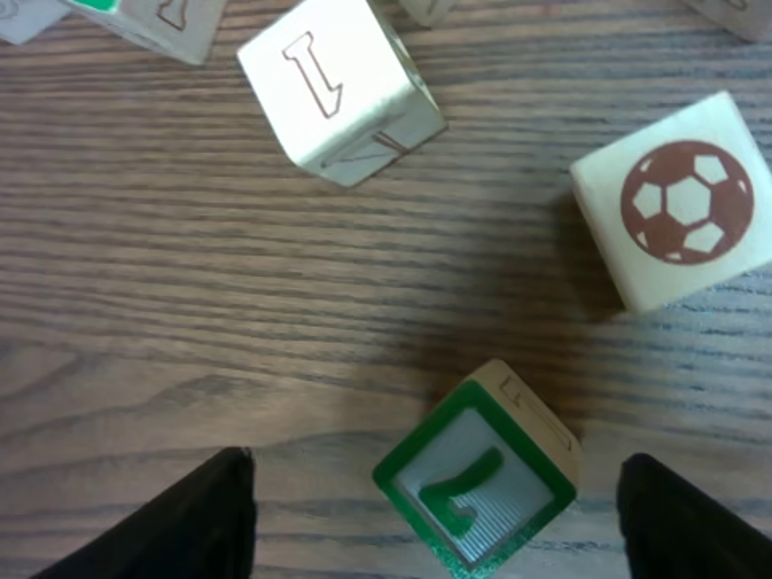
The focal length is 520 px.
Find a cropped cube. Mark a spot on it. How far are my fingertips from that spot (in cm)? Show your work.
Where the fingertips would meet: at (451, 479), depth ≈ 9.5 cm
Cropped cube: at (476, 476), depth ≈ 9.7 cm
Forward = object depth - fingertip depth = 9.7 - 9.5 = 0.2 cm
Right of the fingertips ≈ 0.5 cm
Down from the fingertips ≈ 0.1 cm
Total distance = √(forward² + right² + down²) = √(0.2² + 0.5² + 0.1²) = 0.5 cm
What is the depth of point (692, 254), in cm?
8.9
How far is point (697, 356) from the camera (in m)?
0.116
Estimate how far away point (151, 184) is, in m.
0.155
